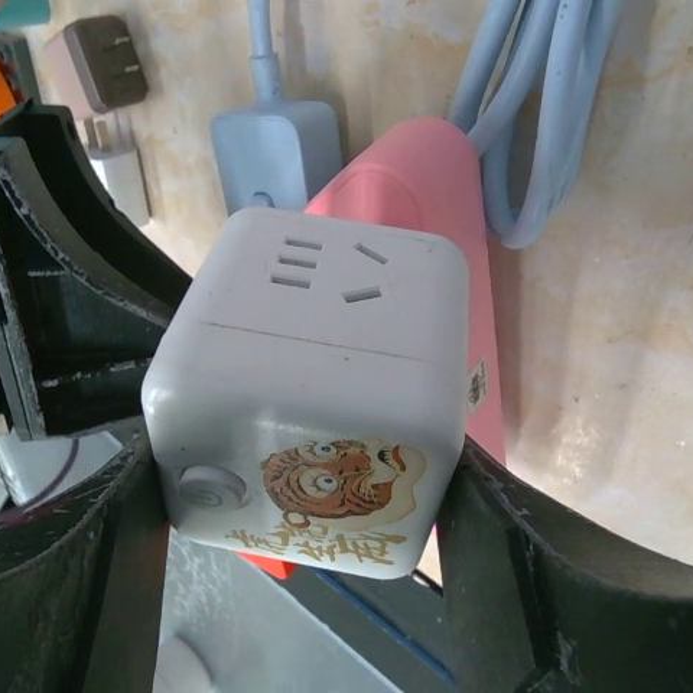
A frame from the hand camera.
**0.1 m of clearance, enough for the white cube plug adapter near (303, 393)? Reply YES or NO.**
YES

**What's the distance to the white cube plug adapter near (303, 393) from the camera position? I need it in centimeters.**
10.4 cm

